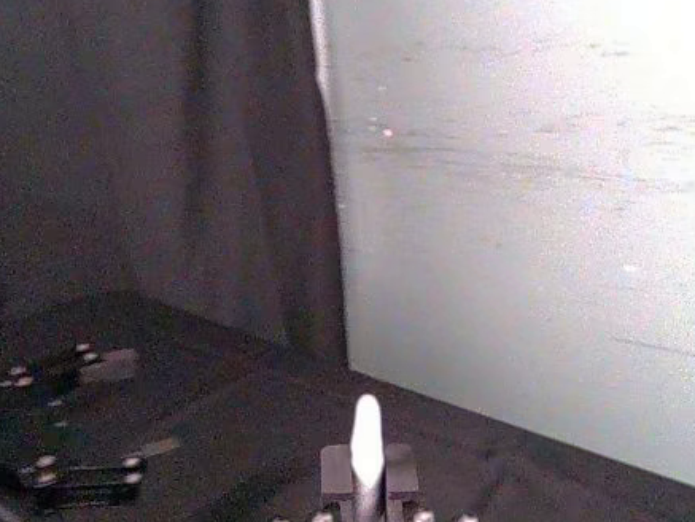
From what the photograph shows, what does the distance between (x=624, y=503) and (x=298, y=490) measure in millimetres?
221

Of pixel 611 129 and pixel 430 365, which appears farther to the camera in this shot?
pixel 430 365

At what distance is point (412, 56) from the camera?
0.80 m

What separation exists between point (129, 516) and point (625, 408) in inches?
23.29

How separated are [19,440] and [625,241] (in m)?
0.63

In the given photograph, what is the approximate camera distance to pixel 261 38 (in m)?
0.83

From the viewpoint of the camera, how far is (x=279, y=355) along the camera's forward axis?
64.3 centimetres

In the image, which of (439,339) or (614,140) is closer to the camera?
(614,140)

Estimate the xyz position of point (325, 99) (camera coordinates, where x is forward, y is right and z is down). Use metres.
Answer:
(0.880, -0.032, -0.230)

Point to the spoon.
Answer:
[368, 459]

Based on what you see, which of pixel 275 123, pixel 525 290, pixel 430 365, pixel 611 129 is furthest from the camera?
pixel 430 365

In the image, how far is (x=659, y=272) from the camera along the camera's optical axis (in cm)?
70.1

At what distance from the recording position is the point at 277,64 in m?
0.84

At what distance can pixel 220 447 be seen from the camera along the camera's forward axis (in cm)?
50.7

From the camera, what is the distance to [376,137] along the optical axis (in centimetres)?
87.1

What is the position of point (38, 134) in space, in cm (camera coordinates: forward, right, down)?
(73.3, -37.3, -15.3)

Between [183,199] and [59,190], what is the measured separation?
162 mm

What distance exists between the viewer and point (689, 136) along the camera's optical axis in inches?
25.25
